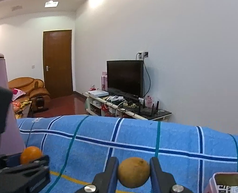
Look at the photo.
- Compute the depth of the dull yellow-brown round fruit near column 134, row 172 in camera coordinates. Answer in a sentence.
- That's 9 cm.
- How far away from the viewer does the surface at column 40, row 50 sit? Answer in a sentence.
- The surface at column 40, row 50 sits about 369 cm away.
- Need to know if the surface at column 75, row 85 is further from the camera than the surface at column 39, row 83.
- Yes
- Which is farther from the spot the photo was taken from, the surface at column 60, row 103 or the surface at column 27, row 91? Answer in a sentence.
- The more distant is the surface at column 60, row 103.
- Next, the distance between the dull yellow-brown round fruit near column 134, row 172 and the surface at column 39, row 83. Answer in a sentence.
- The distance is about 392 cm.
